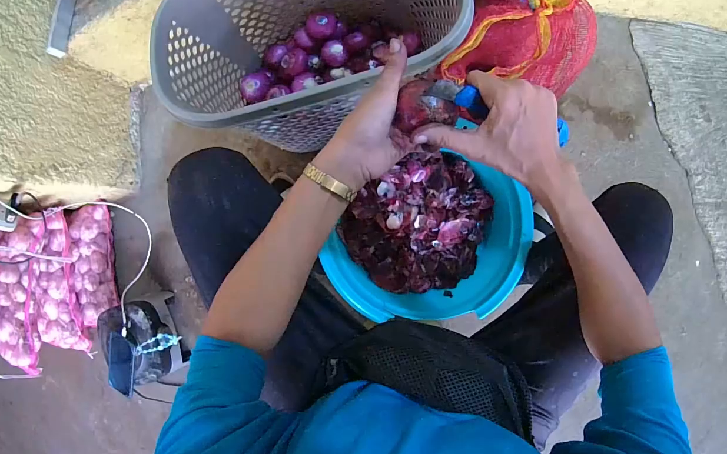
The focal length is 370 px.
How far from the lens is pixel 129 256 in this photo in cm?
85.5

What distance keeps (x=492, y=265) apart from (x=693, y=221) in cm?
71.7

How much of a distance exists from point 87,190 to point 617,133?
1.31m

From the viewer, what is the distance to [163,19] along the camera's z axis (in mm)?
429

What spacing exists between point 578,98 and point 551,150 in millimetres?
677

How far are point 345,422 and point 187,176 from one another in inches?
10.94

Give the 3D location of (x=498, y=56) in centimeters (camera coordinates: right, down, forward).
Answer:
(25.1, -33.5, 61.0)

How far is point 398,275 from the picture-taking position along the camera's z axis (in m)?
0.73

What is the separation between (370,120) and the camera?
1.012ft

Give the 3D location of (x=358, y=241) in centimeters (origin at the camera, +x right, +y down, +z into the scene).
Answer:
(-1.0, 2.8, 70.4)

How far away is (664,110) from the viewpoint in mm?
743

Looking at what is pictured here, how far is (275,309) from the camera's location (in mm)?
319

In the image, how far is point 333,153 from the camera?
1.034 feet

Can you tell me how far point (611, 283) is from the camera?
27.3 cm

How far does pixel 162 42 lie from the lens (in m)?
0.44

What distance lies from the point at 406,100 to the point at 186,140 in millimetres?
768

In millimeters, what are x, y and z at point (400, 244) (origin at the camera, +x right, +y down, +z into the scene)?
(71, 33, 703)
